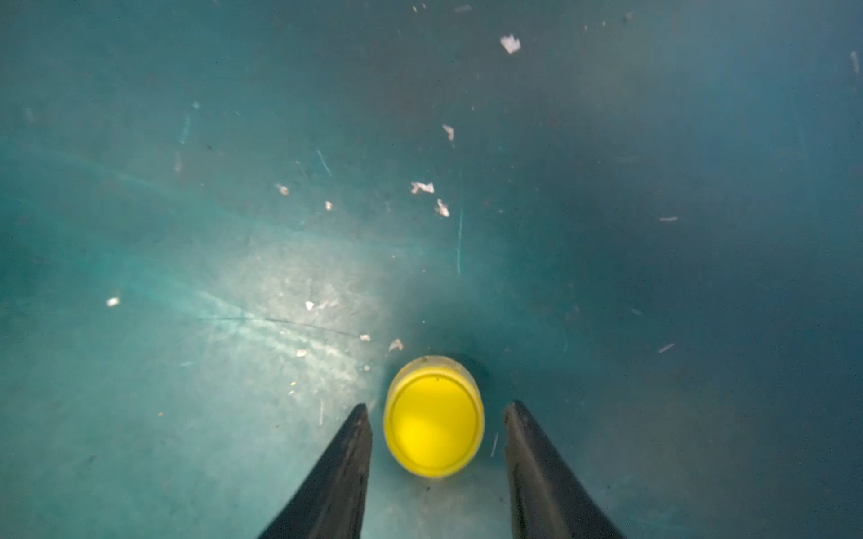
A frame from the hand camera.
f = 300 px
end effector move to the yellow lid located at (433,417) (L/R, U/D, F/B) ... left by 0 mm, up by 2 mm, forward by 1 mm
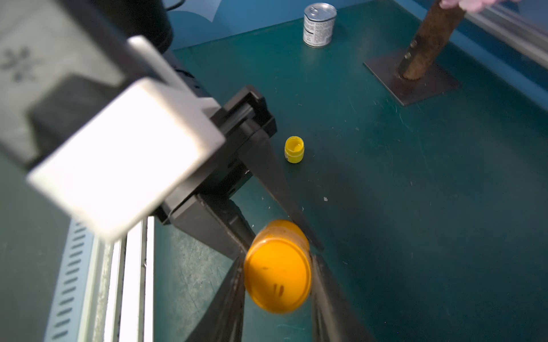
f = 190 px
end effector move to the orange lid located at (279,268) (L/R, U/D, F/B) ... right by 2 mm, up by 10 mm, back by 6 mm
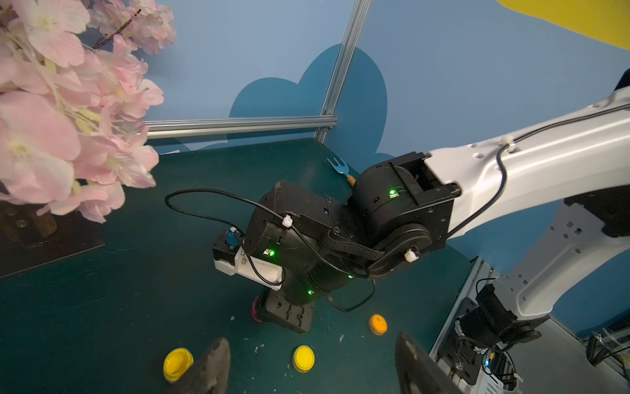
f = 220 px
end effector move to the yellow jar located at (177,363) (L/R, U/D, F/B) ... left by 168 mm, down by 193 mm, forward by 107 mm
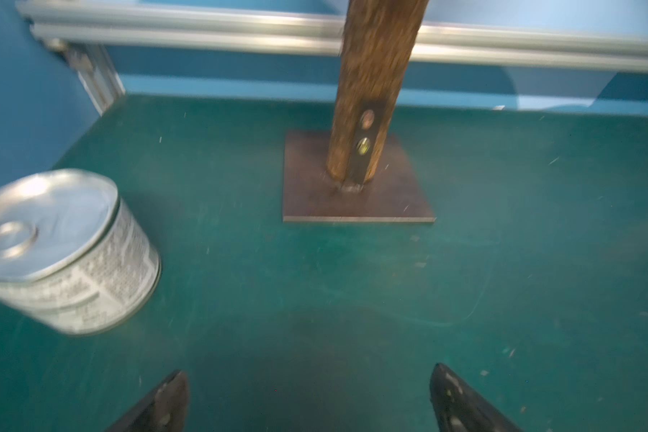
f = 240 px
end effector move to the square base plate located at (358,202) (L/R, U/D, F/B) ... right by 48 mm, up by 11 mm, forward by 152 mm
